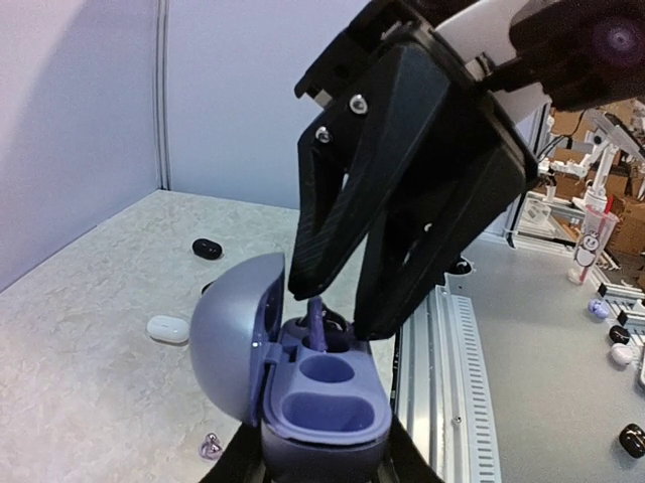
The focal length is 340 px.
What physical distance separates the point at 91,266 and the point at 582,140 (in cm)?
121.6

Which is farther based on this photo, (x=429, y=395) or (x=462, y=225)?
(x=429, y=395)

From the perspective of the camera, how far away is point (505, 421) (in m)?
0.351

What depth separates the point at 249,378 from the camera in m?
0.066

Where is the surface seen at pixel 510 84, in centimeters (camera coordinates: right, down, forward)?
(6.6, -5.3, 9.7)

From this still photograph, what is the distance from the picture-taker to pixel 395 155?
0.087 metres

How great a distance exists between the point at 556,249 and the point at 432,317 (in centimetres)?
57.1

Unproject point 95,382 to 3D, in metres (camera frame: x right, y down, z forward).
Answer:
(-0.289, 0.188, 0.350)

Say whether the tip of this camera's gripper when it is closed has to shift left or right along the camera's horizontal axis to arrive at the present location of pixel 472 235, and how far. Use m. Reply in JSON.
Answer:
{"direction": "right", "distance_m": 0.047}

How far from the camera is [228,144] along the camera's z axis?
0.912 m

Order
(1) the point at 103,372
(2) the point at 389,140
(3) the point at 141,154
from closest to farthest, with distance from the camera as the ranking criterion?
(2) the point at 389,140 < (1) the point at 103,372 < (3) the point at 141,154

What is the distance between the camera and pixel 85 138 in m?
0.647

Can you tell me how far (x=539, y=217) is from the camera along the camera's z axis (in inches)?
37.76

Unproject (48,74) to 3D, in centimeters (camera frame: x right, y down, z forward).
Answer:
(-55.3, -33.2, 49.4)

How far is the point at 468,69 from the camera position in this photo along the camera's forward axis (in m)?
0.106

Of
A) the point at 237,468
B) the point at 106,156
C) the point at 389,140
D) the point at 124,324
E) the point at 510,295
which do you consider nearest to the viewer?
the point at 237,468

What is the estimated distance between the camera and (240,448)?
0.218 ft

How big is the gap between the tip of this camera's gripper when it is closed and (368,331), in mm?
29

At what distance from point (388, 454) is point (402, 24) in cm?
13.1

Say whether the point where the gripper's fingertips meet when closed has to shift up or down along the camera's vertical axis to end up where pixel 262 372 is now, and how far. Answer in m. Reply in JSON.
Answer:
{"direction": "up", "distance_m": 0.022}

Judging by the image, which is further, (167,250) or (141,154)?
(141,154)

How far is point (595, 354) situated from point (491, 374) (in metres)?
0.243

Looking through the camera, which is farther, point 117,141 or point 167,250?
point 117,141

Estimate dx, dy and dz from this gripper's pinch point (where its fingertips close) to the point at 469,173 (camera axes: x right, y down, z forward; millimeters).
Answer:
(50, -74, 13)

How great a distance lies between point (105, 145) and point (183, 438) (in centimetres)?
72.0

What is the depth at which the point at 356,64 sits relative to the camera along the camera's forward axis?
126 mm

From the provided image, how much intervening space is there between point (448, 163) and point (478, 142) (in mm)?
15
